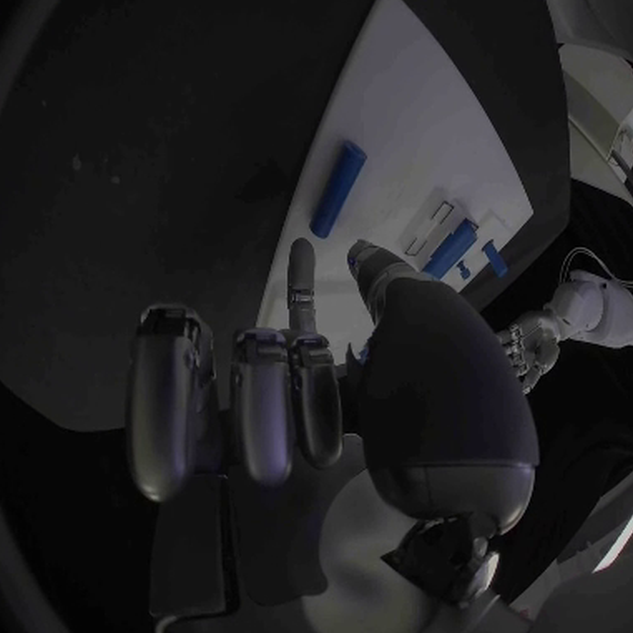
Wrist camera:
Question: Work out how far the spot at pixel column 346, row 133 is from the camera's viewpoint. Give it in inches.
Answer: I'd estimate 4.5 inches.

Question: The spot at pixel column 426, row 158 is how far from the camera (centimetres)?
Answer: I'd say 13.4 centimetres.

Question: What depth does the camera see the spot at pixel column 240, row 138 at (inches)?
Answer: Around 4.1 inches.

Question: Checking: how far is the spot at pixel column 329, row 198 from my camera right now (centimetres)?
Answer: Somewhere near 13.9 centimetres.

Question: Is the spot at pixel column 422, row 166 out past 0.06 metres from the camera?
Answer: yes

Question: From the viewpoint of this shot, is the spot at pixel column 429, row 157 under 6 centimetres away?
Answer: no

